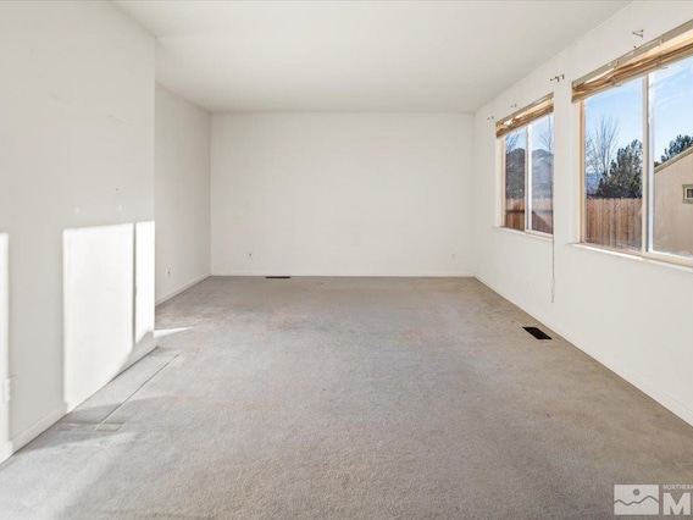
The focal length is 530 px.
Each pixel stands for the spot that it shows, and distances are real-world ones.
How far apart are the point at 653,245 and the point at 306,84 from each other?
419 centimetres

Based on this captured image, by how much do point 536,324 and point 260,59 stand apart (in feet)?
12.0

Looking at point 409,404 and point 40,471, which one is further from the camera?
point 409,404

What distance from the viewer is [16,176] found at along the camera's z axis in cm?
251

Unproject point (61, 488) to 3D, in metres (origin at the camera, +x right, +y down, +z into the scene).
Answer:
(-1.16, 0.93, 2.18)

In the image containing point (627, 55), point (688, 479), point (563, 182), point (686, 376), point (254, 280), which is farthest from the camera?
point (254, 280)

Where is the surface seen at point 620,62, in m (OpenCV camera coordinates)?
(1.86, -1.34, 3.60)

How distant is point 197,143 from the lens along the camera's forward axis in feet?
25.0

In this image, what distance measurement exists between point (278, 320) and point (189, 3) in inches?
115

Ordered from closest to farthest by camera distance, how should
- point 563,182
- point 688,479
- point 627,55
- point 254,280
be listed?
point 688,479
point 627,55
point 563,182
point 254,280

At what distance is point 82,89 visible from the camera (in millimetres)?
3128

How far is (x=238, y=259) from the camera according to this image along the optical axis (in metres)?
8.49

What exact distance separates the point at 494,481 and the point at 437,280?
5.88 metres

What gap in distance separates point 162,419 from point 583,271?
327 cm

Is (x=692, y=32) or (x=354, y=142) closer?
(x=692, y=32)

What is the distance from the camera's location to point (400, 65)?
5.28 m

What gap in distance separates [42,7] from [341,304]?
4.13 m

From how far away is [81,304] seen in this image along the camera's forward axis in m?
3.16

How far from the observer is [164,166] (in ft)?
20.9

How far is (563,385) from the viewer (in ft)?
11.1

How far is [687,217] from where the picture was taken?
10.2 feet

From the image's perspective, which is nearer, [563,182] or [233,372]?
[233,372]

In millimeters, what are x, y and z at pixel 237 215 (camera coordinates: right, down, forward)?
(-1726, -704, 8434)
